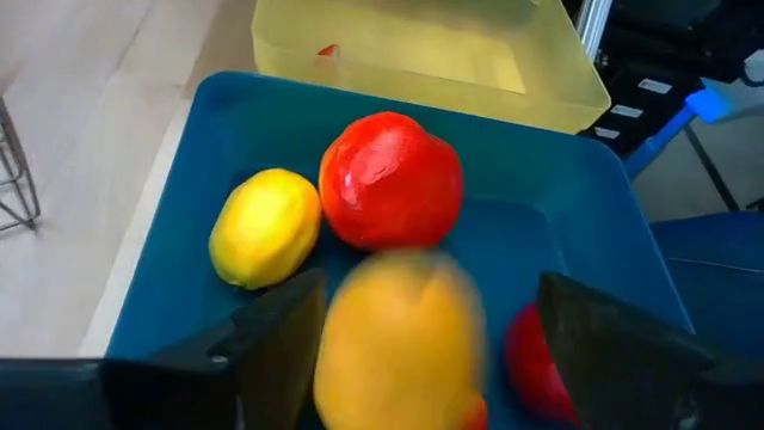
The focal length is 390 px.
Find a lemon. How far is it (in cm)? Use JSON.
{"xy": [264, 237], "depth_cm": 18.0}
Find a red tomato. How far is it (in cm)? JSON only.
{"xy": [390, 178], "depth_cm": 19.5}
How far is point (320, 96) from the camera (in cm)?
21.5
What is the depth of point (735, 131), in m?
2.000
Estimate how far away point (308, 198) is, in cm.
19.8
